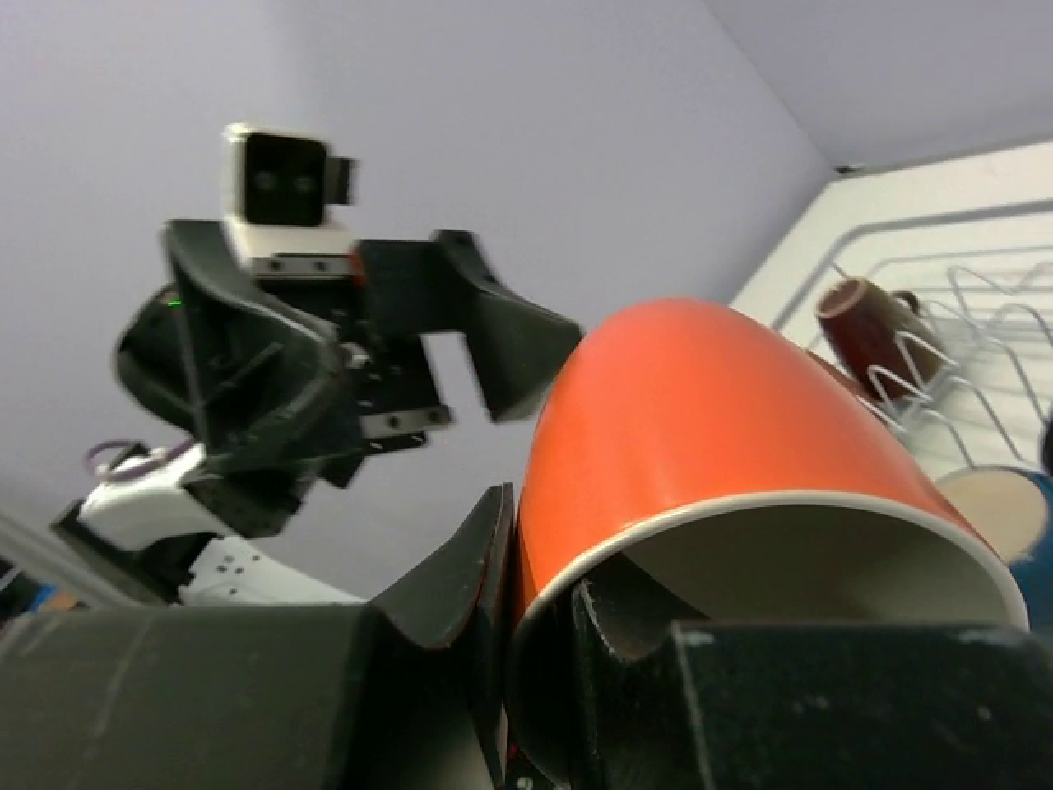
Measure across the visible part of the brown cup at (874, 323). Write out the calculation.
Physical size ≈ 8.9 cm
Endpoints: (849, 279), (909, 383)
Size in pixels = √((909 − 849)² + (383 − 279)²) = 120 px
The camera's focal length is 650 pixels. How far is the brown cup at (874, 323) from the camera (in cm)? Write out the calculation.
Depth = focal length × physical size / size in pixels = 650 × 8.9 / 120 = 48.2 cm
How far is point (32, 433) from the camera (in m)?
0.731
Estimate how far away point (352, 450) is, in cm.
24.9
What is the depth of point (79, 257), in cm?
70.0
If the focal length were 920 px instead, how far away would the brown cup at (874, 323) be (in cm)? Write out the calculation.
Depth = focal length × physical size / size in pixels = 920 × 8.9 / 120 = 68.2 cm
